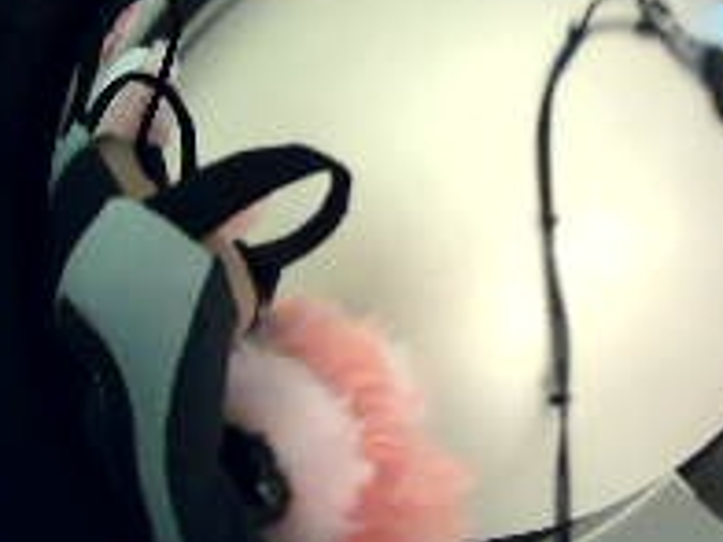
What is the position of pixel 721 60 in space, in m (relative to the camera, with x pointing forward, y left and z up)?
(0.070, -0.276, 0.180)

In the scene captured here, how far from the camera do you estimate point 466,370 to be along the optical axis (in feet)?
0.628

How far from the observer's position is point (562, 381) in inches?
6.00

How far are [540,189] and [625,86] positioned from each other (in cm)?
11.5

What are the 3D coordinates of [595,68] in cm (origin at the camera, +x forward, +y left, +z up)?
(13.9, -15.7, 15.4)

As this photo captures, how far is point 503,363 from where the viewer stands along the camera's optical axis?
0.595 feet

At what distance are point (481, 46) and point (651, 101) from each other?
14.5 cm

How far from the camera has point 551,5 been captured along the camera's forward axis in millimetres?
148

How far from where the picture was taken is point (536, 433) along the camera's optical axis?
0.175 m

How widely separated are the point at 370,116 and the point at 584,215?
172 millimetres

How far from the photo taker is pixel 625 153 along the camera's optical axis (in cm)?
13.6

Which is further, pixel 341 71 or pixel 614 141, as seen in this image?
pixel 341 71

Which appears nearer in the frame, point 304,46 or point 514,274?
point 514,274

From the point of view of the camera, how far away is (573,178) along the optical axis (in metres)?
0.154

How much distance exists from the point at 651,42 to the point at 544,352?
0.912ft

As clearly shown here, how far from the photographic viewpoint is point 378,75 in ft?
0.687

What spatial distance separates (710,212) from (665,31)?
180 millimetres

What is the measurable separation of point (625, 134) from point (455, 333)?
18.8 centimetres

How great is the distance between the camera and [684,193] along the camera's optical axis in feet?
0.383

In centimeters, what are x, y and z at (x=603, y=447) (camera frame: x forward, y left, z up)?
(15.4, -15.2, -14.7)
